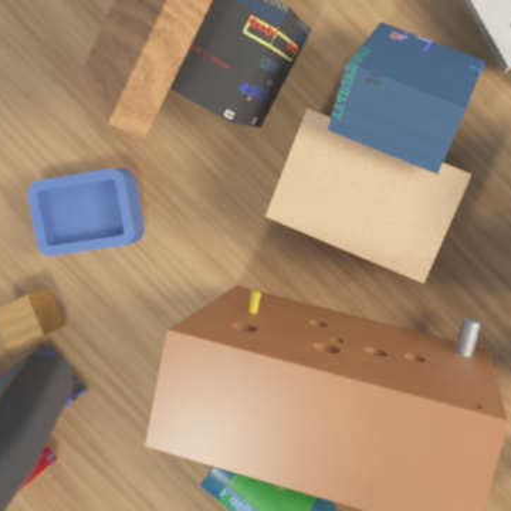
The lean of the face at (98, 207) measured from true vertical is 90 degrees.
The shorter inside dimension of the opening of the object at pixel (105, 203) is 42 mm.
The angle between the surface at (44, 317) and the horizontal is 89 degrees.
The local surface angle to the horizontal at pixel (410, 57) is 60 degrees.
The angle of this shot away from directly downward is 16 degrees.
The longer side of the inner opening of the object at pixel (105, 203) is 65 mm.
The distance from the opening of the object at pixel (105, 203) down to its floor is 12 mm.
